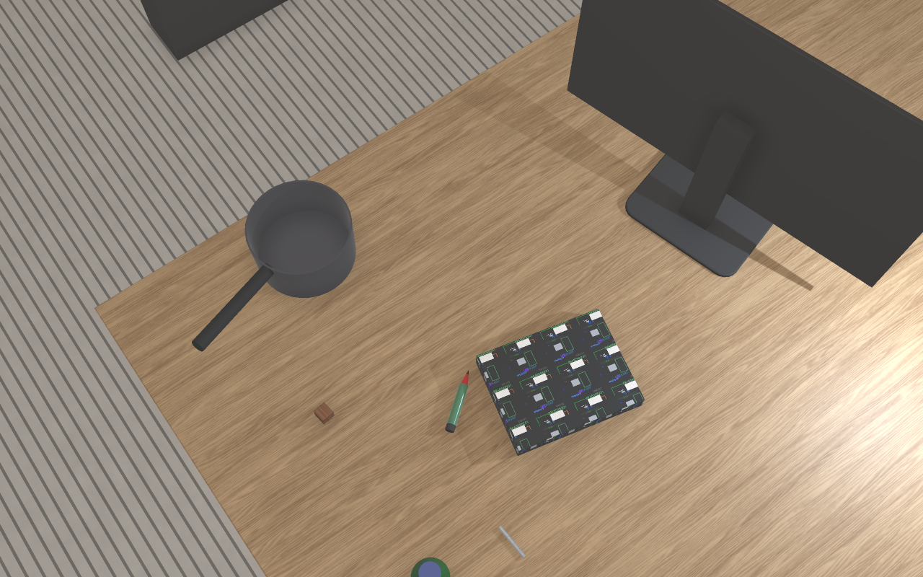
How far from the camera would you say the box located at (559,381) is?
roughly 1.53m
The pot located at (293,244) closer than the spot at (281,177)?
yes
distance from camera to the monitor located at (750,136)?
roughly 1.43m
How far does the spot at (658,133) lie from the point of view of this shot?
roughly 1.60m
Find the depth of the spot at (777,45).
roughly 1.28m
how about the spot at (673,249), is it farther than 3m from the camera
no
